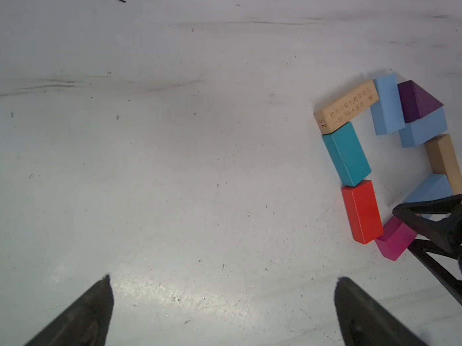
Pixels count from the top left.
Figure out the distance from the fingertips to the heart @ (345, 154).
roughly 8.0 inches
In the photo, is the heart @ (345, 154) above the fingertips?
yes
